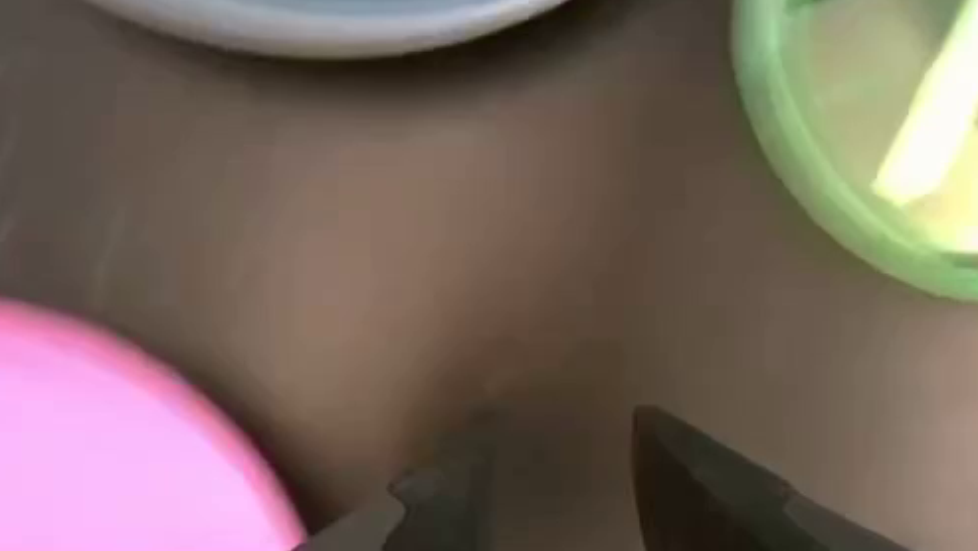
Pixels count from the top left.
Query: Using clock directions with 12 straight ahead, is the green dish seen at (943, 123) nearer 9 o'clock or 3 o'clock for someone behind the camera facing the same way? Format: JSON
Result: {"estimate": "3 o'clock"}
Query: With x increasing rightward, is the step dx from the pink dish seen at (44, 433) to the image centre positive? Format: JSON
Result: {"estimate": "yes"}
